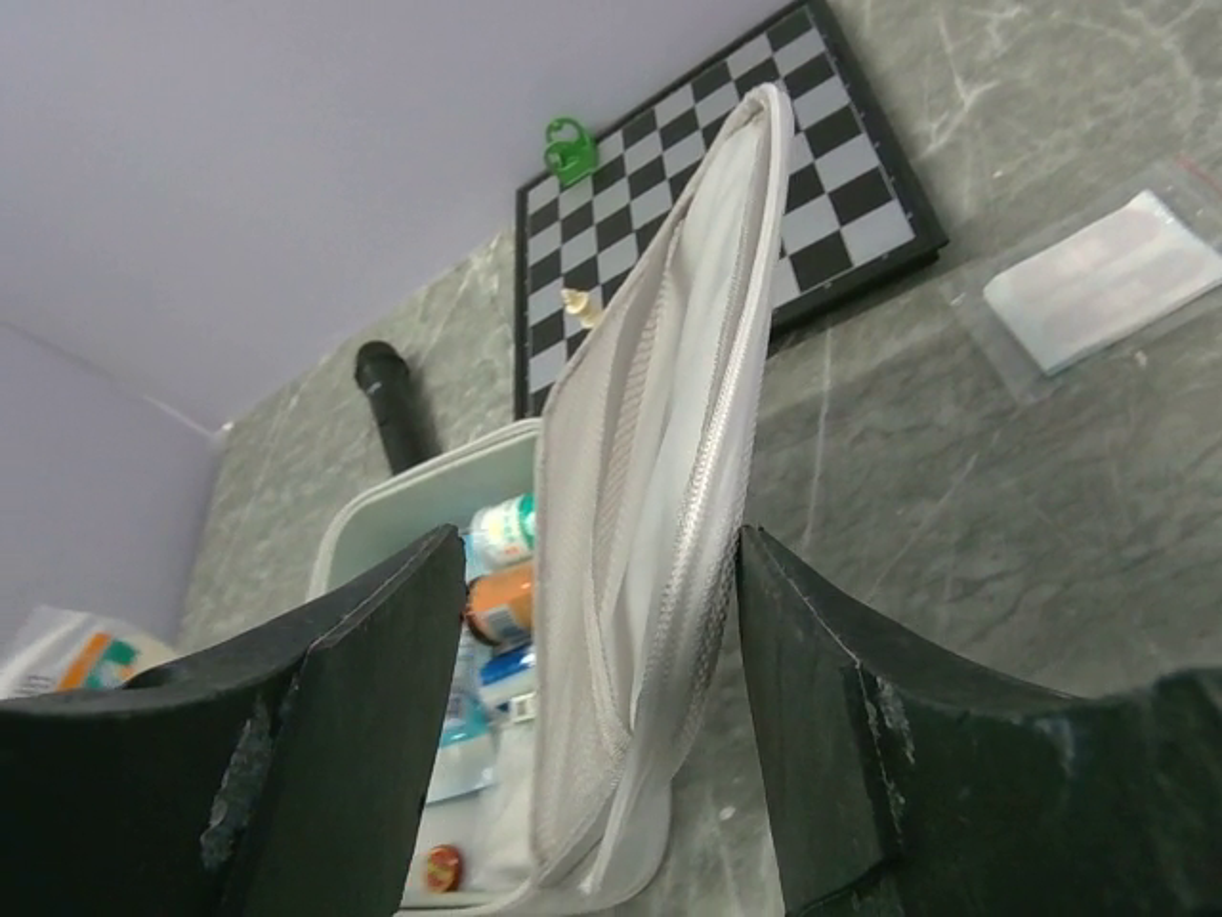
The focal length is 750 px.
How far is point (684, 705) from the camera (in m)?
0.155
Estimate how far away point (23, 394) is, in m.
0.783
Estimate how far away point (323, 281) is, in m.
0.789
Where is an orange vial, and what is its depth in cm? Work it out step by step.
Location: (499, 606)
Endpoints: (499, 572), (499, 644)
Size in pixels = 644 - 572 = 72 px
Real size ~ 4.4 cm
Distance from the camera = focal length * real size / size in pixels = 750 * 4.4 / 72 = 45.8 cm
